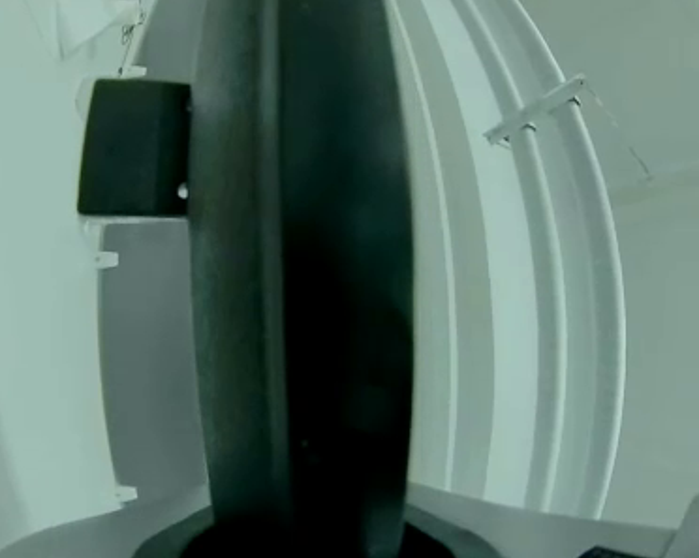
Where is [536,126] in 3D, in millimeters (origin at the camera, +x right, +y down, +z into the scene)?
(690, -577, 950)

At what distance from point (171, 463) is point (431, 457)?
96.4cm

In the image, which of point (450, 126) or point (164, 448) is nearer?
point (164, 448)

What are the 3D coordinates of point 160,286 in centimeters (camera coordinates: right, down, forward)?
(-45.9, 0.4, 60.8)

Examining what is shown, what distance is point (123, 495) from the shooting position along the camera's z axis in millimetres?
446

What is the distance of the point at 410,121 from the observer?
131.7cm

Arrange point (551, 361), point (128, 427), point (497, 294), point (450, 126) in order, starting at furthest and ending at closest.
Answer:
point (450, 126) → point (497, 294) → point (551, 361) → point (128, 427)

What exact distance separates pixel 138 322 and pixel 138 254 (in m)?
0.17

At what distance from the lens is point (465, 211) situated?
1149mm

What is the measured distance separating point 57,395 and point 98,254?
368 mm

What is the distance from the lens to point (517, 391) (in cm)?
93.2

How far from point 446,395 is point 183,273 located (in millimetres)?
1007

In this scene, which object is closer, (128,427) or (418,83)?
(128,427)

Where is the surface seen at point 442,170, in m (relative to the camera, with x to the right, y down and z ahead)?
(0.411, -0.484, 1.249)

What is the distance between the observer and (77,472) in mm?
316

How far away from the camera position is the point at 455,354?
108.4 centimetres

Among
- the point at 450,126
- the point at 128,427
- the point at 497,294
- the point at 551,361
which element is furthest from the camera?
the point at 450,126

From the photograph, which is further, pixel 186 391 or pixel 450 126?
pixel 450 126

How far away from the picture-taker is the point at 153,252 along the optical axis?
24.18 inches

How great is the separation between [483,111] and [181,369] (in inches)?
57.81

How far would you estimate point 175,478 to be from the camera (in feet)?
1.71

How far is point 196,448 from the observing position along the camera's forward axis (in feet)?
1.85

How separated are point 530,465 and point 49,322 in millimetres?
1420
